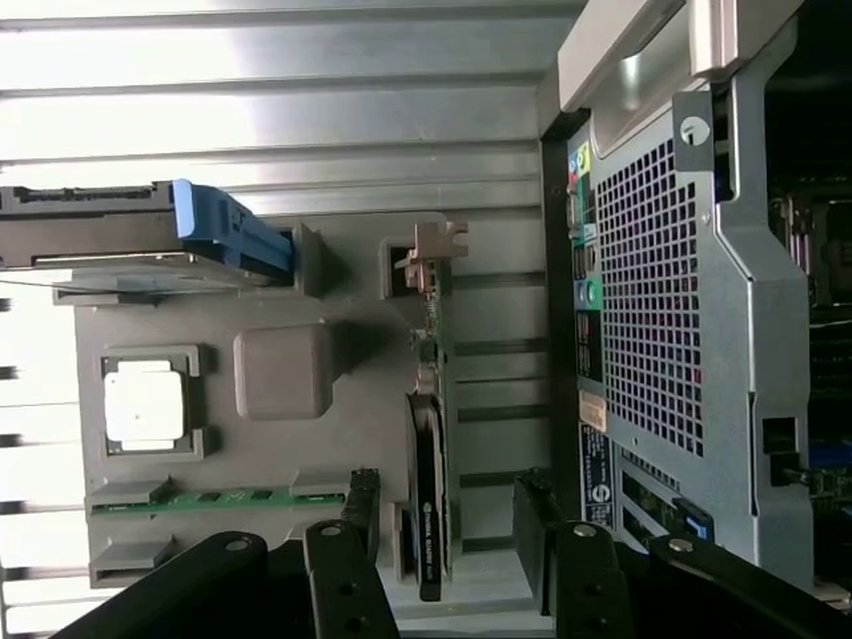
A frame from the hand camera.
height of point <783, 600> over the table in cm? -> 23.3 centimeters.
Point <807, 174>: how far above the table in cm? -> 1.8 centimeters.
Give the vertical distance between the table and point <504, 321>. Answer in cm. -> 0.0 centimeters.
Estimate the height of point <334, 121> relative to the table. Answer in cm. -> 0.0 centimeters.
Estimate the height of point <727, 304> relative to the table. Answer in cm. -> 15.8 centimeters.
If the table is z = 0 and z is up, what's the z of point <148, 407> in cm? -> 2.6 centimeters.
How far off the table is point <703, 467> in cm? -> 14.3 centimeters.
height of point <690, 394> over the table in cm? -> 13.5 centimeters.
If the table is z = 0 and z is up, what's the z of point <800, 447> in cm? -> 16.7 centimeters.
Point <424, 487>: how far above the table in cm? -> 8.2 centimeters.
